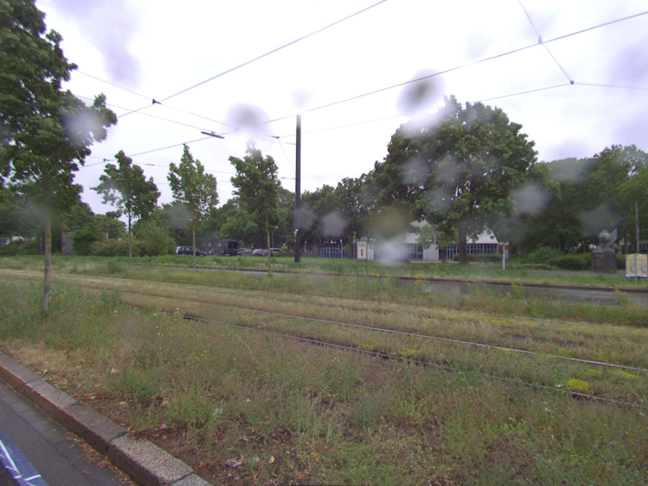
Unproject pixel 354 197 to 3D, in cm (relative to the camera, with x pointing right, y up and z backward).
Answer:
(346, 517, -4661)

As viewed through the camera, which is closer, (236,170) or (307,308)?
(307,308)

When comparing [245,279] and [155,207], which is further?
[155,207]

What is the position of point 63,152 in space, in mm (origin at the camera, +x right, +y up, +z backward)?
(-4787, 1625, -7367)

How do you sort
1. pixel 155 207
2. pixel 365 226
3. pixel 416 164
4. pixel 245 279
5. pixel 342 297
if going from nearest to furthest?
pixel 342 297, pixel 245 279, pixel 155 207, pixel 416 164, pixel 365 226

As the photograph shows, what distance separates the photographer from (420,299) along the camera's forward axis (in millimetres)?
10982

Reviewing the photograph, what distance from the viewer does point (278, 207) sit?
18.2 meters

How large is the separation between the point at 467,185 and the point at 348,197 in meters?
17.7

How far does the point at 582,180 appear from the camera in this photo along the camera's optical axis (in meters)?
46.1

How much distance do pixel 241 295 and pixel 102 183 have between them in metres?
16.0

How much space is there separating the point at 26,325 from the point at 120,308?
2.60 meters

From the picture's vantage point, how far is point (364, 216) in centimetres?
4715

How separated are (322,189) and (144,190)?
30.1 meters

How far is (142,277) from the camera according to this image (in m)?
19.7

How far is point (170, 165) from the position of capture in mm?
20448

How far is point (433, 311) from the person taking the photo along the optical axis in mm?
9123

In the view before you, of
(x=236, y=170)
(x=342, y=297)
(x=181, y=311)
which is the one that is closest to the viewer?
(x=181, y=311)

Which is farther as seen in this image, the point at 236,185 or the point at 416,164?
the point at 416,164

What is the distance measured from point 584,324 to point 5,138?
446 inches

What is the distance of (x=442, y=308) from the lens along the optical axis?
32.4 ft

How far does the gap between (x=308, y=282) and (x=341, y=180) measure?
106 ft

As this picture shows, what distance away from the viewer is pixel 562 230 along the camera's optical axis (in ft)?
151

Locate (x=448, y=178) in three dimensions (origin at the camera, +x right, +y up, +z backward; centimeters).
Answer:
(841, 427, -2749)
